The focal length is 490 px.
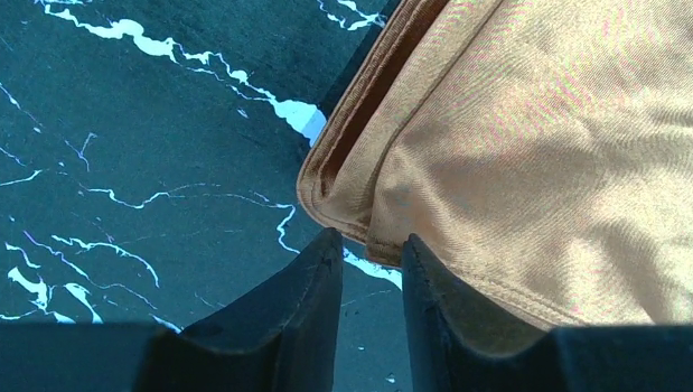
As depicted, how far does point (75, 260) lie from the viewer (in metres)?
0.183

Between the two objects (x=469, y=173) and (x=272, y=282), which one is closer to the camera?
(x=272, y=282)

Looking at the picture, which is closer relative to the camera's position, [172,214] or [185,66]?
[185,66]

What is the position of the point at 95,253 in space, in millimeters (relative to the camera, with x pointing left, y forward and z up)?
(91, 182, -21)

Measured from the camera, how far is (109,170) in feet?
0.548

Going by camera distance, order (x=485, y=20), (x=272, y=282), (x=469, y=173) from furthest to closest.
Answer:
1. (x=469, y=173)
2. (x=485, y=20)
3. (x=272, y=282)

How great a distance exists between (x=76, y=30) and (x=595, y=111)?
165mm

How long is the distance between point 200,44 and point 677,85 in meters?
0.155

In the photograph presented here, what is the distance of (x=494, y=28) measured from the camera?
0.472 ft

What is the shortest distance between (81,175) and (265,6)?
0.280 feet

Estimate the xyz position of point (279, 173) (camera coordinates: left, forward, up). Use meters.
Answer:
(0.023, 0.168, 0.008)

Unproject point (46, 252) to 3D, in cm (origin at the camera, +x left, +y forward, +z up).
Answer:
(10.8, 18.1, -2.0)

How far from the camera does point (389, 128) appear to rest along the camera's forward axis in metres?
0.156

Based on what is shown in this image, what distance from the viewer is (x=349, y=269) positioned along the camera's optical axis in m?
0.187

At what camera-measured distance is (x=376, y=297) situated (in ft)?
0.633

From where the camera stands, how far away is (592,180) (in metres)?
0.167

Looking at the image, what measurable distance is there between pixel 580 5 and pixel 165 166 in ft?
0.470

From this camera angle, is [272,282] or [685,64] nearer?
[272,282]

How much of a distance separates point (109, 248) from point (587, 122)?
0.174 m

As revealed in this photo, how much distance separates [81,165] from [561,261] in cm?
17.6

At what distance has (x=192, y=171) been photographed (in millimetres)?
168

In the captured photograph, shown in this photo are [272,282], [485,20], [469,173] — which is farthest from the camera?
[469,173]

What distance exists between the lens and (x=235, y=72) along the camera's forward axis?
6.00 inches
